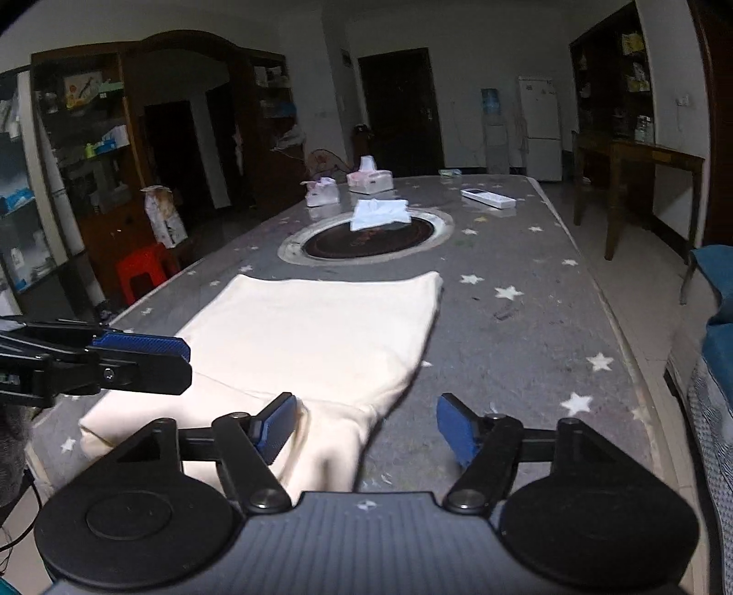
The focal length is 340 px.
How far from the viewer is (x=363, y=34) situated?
12.031 feet

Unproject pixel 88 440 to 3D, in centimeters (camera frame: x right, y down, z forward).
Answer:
(-24.8, 11.1, 21.0)

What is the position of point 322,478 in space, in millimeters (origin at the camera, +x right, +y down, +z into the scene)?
(-26, 95, 182)

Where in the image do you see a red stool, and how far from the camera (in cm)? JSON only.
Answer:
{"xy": [140, 263], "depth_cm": 171.7}

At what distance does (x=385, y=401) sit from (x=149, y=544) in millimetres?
199

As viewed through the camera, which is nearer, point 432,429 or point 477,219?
point 432,429

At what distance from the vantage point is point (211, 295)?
466mm

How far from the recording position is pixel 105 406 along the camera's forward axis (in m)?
0.237

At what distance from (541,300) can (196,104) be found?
5.597 m

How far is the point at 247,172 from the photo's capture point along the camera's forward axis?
12.005ft

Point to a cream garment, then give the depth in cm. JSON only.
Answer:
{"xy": [321, 339], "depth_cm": 31.2}

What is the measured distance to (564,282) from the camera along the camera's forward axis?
34.1cm

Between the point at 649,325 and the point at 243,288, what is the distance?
5.533 feet

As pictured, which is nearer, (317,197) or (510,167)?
(317,197)

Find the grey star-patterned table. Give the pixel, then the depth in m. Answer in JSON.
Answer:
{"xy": [527, 330], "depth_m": 0.282}

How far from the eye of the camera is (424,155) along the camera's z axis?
4.466 m

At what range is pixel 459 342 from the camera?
285 mm

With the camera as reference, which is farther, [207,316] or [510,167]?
[510,167]

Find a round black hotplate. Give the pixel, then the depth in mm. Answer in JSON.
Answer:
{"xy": [367, 238], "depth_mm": 575}

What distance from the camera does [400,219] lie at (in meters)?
0.637

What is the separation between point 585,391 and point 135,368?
274 mm

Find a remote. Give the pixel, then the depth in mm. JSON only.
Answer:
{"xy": [488, 198], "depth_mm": 648}

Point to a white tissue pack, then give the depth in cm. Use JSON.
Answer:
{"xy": [380, 213], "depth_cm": 67.6}
